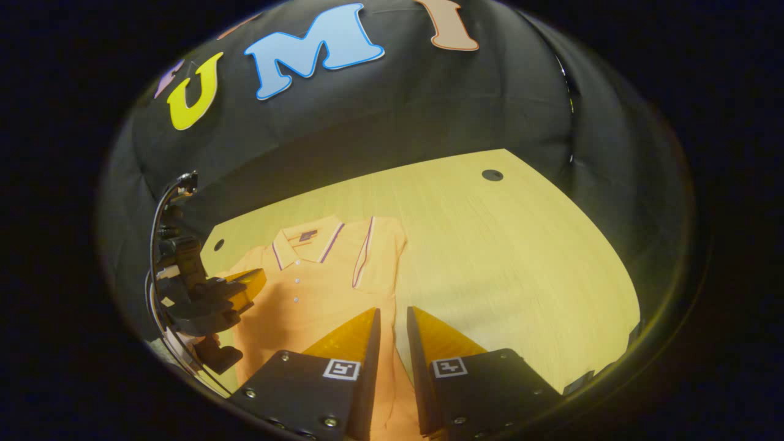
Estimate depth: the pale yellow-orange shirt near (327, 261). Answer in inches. approximately 14.1 in
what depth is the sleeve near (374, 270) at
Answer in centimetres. approximately 31.3 cm
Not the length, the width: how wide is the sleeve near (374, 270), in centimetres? approximately 6.9 cm
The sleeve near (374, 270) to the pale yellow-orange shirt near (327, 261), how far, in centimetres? approximately 10.6 cm
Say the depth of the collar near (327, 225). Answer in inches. approximately 17.3 in
